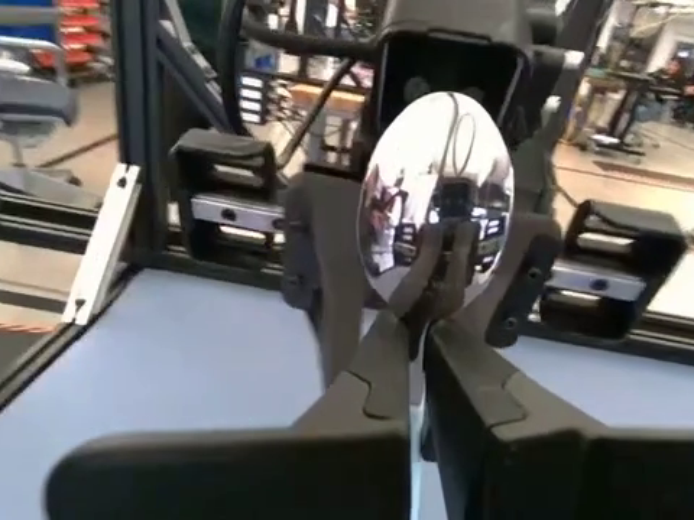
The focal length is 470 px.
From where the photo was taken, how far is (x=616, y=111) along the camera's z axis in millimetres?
4178

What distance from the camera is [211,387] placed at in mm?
357

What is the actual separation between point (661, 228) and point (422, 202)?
0.09 m

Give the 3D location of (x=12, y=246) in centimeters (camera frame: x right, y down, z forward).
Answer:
(-34.4, -1.4, 49.4)

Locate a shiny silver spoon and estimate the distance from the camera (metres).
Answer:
(437, 182), 0.105 metres

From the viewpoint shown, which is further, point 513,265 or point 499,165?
point 513,265

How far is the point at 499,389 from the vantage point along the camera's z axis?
6.8 centimetres

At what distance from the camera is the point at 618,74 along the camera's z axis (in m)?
4.08

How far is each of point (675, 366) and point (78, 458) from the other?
1.848 feet

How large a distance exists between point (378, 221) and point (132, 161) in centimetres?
39.8

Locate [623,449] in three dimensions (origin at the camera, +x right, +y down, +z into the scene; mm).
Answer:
(21, 14, 34)

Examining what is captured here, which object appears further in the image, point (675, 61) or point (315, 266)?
point (675, 61)

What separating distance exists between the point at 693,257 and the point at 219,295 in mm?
3527

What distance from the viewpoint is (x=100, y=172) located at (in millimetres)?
2762

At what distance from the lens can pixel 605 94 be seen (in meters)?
4.17

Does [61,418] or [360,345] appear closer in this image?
[360,345]

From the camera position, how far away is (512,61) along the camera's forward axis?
13.9 cm

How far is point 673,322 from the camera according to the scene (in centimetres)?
50.7
